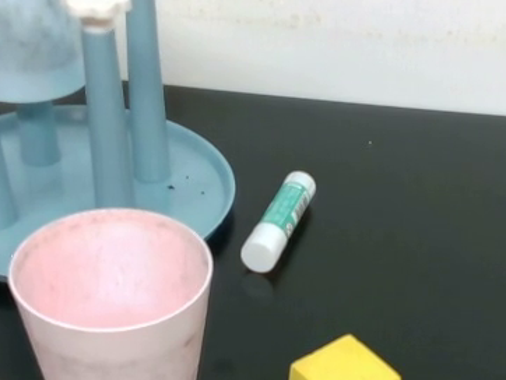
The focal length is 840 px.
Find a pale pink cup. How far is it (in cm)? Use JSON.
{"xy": [109, 282], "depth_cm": 36.1}
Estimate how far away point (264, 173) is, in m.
0.526
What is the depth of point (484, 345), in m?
0.423
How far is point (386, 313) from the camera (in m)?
0.436
